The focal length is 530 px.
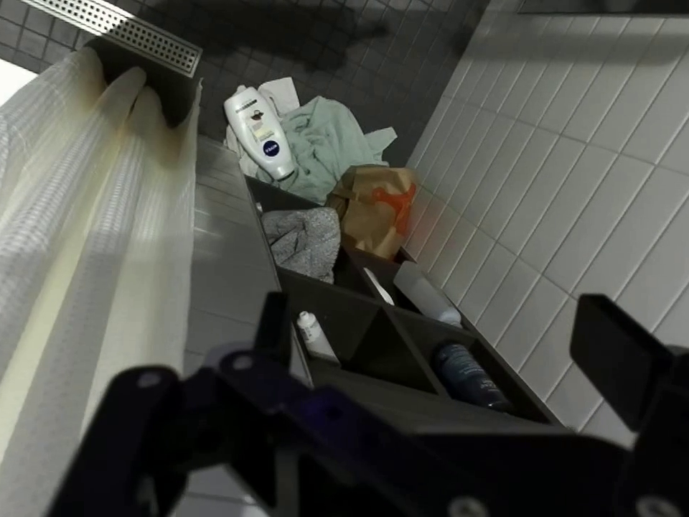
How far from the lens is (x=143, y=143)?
850mm

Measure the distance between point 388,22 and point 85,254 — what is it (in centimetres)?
108.3

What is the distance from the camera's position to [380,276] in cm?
110.7

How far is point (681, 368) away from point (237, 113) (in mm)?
1224

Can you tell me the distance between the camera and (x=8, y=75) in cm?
115.4

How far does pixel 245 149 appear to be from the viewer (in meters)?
1.27

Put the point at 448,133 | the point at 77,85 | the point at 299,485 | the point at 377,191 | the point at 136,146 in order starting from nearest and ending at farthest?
the point at 299,485 → the point at 136,146 → the point at 77,85 → the point at 377,191 → the point at 448,133

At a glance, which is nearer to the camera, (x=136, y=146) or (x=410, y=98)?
(x=136, y=146)

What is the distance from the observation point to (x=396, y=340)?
807mm

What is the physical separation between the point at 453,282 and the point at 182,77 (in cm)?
78.4

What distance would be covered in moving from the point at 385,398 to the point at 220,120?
3.078ft

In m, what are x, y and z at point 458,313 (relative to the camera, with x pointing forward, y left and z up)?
(1.000, -0.217, -0.104)

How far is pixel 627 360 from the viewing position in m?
0.13

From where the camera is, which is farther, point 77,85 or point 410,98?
point 410,98

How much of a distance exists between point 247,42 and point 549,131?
28.03 inches

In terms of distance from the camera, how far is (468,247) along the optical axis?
3.667 feet

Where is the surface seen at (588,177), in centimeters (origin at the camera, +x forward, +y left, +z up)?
(88.9, -41.0, 13.7)

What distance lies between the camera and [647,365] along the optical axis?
12.6cm

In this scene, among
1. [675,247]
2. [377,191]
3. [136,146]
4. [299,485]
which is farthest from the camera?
[377,191]

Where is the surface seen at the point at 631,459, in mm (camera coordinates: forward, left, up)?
(78, -42, -30)

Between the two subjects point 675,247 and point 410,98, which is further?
point 410,98

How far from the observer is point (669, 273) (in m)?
0.71

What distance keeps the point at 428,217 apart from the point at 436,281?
18.8cm
